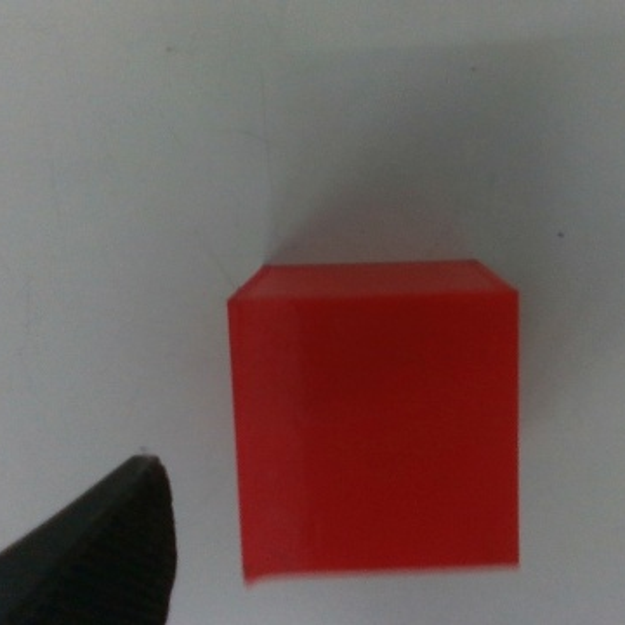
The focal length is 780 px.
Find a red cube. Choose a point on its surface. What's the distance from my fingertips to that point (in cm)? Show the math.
Where the fingertips would meet: at (406, 528), depth ≈ 11.9 cm
Red cube: at (377, 417), depth ≈ 13.0 cm
Forward = object depth - fingertip depth = 13.0 - 11.9 = 1.1 cm
Right of the fingertips ≈ -0.4 cm
Down from the fingertips ≈ -1.5 cm
Distance = √(forward² + right² + down²) = √(1.1² + (-0.4)² + (-1.5)²) = 1.9 cm
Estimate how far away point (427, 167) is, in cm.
17.0
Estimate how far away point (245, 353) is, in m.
0.128
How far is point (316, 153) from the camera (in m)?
0.169
